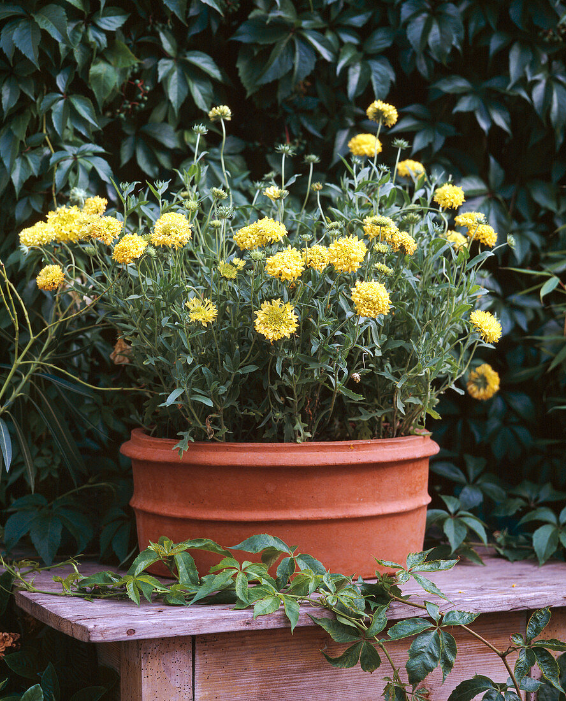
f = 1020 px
**Depth of the green leaf near (261, 544) from the viewer?**
approx. 112.8 cm

**From this vantage point, how far off is the clay pot rim near (283, 450)?**
approx. 118.5 cm

**Say how far the point at (45, 517) is from the orange clay planter near (286, 496).**
approx. 36.6 cm

**please estimate depth for the green flower stem near (222, 160)**
approx. 128.7 cm

**Who's farther from the camera here, the yellow flower near (260, 233) or the point at (527, 187)?**
the point at (527, 187)

